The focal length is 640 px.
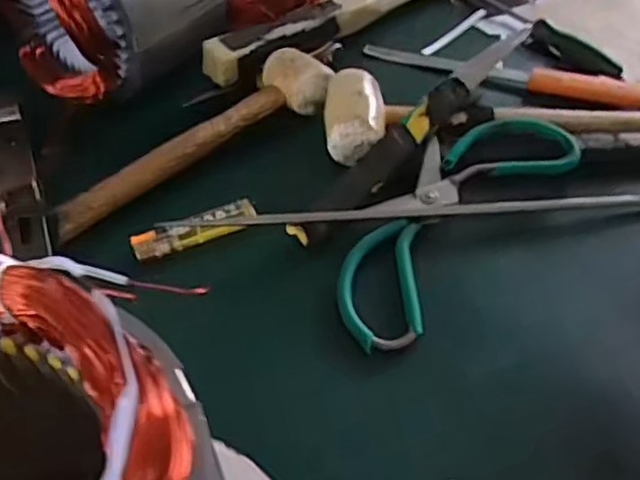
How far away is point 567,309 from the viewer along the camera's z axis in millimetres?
438

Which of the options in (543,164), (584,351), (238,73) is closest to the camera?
(584,351)

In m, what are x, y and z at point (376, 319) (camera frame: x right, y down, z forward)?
(0.035, 0.049, 0.395)

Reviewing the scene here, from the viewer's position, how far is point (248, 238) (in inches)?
17.26

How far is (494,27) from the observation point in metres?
0.640

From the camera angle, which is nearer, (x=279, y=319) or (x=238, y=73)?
(x=279, y=319)

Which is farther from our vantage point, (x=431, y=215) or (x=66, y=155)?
(x=66, y=155)

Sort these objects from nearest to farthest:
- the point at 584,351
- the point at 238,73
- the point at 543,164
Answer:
the point at 584,351, the point at 543,164, the point at 238,73

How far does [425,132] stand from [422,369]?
0.597 ft

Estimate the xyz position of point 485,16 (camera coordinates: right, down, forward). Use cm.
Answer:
(17.0, -22.9, 65.9)

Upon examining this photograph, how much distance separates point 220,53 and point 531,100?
0.270m

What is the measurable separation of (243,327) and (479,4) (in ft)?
1.505

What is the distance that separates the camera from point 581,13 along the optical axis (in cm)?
67.7

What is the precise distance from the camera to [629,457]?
34.4cm

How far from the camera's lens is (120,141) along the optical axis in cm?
54.6

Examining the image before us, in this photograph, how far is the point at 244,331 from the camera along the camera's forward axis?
415 millimetres

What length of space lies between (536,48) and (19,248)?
19.76 inches

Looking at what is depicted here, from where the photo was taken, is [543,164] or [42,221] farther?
[543,164]

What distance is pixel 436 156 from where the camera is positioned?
1.558ft

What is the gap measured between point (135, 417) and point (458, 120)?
0.381 m

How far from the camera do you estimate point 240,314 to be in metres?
0.419

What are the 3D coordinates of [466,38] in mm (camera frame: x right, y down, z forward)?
(145, -200, 637)

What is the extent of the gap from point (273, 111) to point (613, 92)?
28.0 cm
